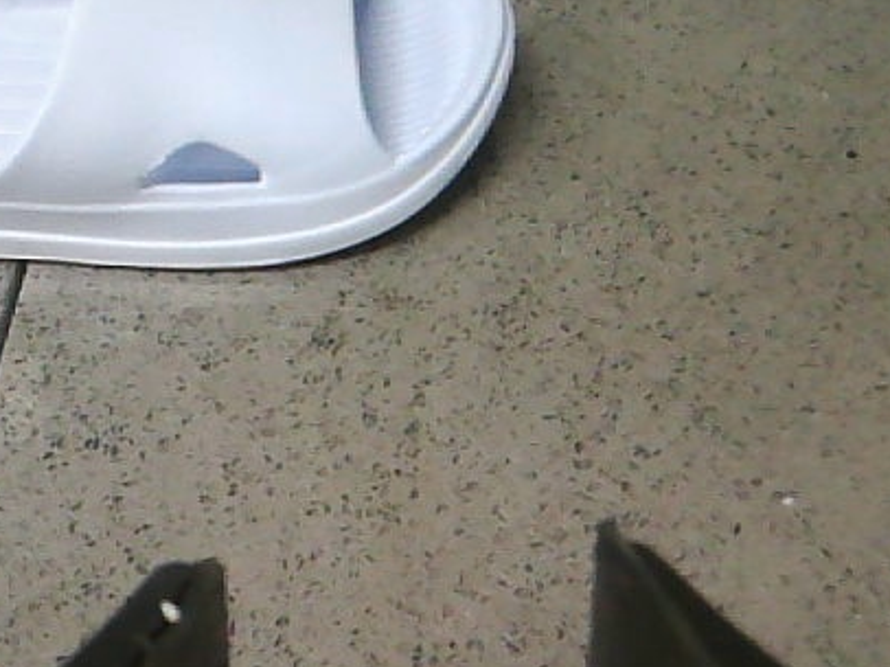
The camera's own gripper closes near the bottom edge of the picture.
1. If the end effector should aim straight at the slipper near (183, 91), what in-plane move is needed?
5.5 centimeters to the left and 3.4 centimeters up.
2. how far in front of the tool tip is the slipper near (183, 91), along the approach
18.0 centimeters.
